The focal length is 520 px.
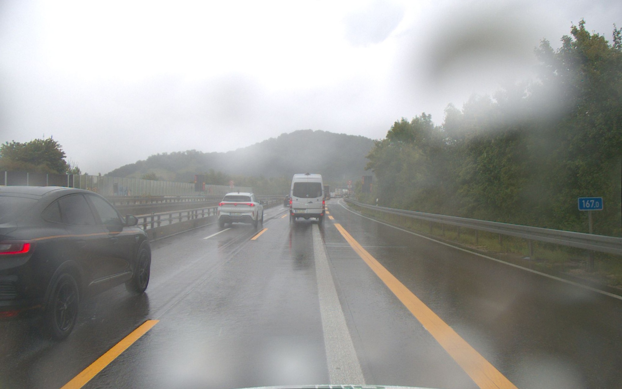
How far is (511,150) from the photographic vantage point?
928 inches

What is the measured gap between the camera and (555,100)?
63.9 feet

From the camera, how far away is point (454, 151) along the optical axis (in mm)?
33024

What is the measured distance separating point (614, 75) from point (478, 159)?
1083cm

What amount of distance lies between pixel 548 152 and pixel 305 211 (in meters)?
12.5

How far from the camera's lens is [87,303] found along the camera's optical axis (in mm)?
6332

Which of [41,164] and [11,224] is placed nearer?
[11,224]

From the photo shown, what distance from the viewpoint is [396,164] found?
57484 millimetres

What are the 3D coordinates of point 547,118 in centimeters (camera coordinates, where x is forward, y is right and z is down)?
(1935, 856, -258)

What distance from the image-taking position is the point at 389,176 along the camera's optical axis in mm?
60859

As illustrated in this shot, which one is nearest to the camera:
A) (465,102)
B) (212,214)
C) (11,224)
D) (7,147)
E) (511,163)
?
(11,224)

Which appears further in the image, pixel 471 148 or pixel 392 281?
pixel 471 148

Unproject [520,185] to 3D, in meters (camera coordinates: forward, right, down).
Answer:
(21.66, 8.48, -0.22)

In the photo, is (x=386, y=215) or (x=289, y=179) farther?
(x=386, y=215)

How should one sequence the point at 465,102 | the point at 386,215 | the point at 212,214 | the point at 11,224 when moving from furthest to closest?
the point at 386,215, the point at 465,102, the point at 212,214, the point at 11,224

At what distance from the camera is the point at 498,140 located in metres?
24.8

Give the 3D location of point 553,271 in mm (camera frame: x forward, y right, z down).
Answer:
(11124, 5045, 1630)

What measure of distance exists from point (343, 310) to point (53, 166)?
7829 centimetres

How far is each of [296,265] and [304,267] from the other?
47 centimetres

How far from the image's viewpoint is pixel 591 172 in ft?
56.0

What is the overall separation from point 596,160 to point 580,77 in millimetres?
2632

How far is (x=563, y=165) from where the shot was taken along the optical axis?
61.7ft

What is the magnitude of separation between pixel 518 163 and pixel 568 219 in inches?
192
